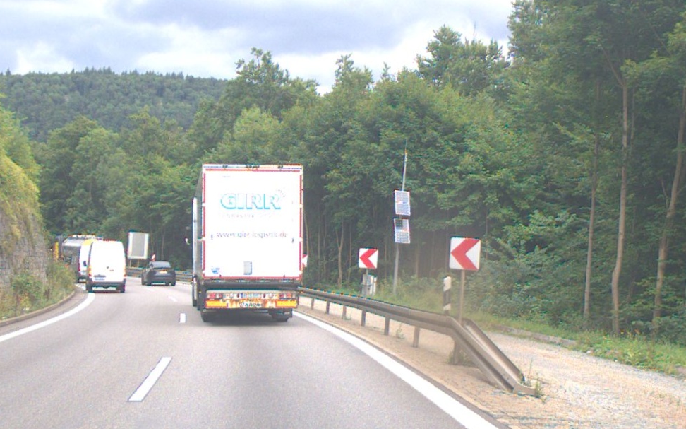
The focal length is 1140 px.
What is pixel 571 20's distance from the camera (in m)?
36.2

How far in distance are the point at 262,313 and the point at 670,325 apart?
11.4 meters

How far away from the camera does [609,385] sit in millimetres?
18300

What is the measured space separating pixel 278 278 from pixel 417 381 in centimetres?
1268

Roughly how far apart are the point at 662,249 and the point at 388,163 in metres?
34.4

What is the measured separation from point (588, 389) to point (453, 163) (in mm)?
51745

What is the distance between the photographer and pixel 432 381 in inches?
615

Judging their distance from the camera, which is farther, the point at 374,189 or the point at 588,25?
the point at 374,189

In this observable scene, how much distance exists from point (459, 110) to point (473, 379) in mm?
55562

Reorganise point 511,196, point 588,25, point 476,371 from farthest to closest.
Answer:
point 511,196 → point 588,25 → point 476,371

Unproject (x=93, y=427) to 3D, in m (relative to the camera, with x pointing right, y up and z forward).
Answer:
(-2.44, -1.98, 11.01)

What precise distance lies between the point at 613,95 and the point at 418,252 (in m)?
31.6

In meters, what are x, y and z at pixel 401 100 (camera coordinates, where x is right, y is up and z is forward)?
(3.66, 6.76, 71.44)

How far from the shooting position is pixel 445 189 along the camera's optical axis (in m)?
67.9

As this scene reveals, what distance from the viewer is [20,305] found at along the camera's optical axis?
107 ft

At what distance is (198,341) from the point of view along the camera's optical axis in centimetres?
2347

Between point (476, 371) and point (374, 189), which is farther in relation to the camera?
point (374, 189)

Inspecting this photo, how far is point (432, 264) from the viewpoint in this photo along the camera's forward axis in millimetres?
73145

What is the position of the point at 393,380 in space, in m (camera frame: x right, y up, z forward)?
(0.70, -2.19, 15.74)

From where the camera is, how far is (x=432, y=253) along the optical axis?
73.0 metres

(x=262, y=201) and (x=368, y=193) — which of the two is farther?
(x=368, y=193)

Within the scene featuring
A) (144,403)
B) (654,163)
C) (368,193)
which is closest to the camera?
(144,403)

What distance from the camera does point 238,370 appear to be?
1698cm
